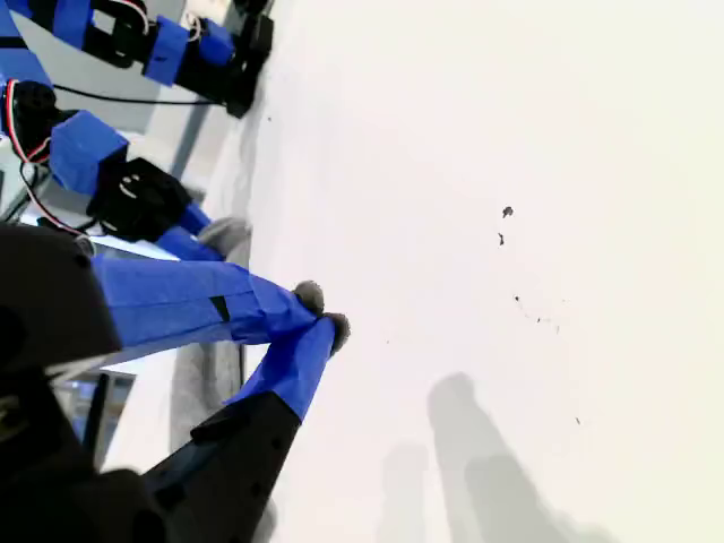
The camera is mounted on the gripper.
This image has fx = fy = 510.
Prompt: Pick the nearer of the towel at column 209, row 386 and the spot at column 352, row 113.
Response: The spot at column 352, row 113.

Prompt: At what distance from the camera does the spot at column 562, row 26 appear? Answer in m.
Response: ~0.152 m.

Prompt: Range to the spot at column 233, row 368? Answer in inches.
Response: ~12.3 in.

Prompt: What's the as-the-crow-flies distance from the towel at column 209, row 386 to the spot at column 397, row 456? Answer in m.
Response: ~0.209 m.

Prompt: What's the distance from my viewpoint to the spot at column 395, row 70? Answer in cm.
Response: ~24.3 cm.

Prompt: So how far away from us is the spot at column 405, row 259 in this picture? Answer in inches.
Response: ~7.5 in.

